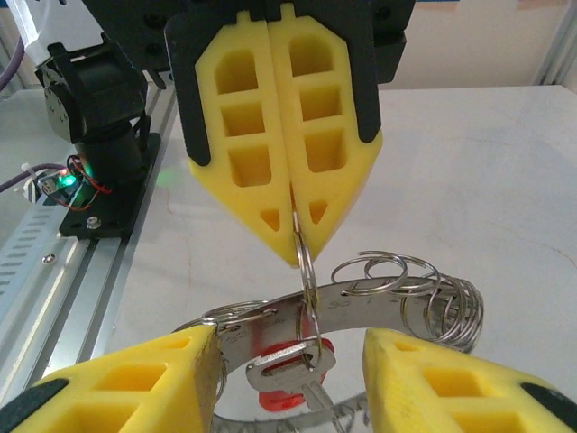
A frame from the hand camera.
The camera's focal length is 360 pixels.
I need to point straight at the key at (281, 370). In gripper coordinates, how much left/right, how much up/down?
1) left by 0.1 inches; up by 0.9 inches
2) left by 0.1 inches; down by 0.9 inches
2
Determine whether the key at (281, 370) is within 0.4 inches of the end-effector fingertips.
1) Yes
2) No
2
